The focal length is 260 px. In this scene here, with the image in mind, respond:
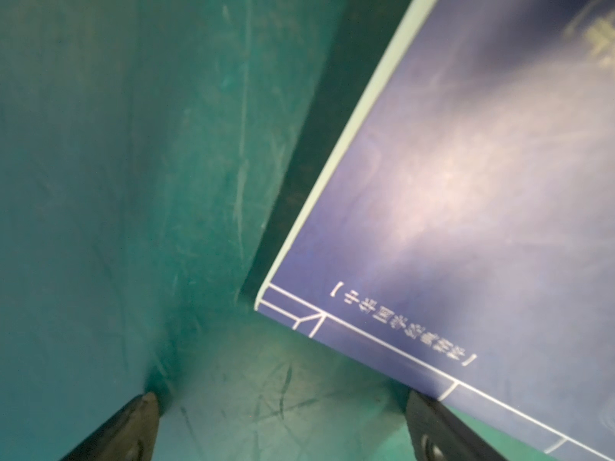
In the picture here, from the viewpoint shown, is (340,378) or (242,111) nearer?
(242,111)

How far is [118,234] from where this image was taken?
6.9 cm

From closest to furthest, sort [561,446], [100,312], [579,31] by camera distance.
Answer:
[579,31], [100,312], [561,446]

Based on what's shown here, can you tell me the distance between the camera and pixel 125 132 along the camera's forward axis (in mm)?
61

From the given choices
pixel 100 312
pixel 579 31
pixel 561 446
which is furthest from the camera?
pixel 561 446

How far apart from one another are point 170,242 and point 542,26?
94 mm

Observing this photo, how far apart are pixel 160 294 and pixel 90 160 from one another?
0.130 ft

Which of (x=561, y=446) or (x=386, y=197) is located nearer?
(x=386, y=197)

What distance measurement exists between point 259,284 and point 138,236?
0.037 metres

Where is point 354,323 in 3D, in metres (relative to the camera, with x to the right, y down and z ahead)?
(0.014, 0.027, 0.081)

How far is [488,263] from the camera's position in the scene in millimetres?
74

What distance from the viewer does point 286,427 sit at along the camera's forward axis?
0.320ft

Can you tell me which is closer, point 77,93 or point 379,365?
point 77,93

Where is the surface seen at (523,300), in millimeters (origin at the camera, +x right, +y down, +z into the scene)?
(61, 19, 79)

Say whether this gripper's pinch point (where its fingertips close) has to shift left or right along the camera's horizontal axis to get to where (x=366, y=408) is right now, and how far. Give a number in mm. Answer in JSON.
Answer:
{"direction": "right", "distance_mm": 30}

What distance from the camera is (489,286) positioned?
77 mm

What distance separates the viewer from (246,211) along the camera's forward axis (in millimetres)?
70

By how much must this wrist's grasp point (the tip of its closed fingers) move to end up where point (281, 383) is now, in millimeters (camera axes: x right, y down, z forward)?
(-1, -1, -3)

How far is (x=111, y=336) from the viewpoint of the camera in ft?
0.262

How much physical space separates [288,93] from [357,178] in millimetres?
25

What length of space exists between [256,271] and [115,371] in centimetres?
6.4

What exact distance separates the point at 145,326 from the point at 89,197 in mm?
41

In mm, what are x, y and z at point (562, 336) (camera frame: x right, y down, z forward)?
(77, 30, 85)

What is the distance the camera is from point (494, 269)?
7.5cm

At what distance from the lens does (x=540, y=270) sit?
0.075m

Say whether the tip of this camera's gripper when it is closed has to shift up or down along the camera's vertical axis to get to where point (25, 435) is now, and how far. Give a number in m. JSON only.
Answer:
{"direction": "down", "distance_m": 0.024}

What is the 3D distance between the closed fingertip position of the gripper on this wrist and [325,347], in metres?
0.022
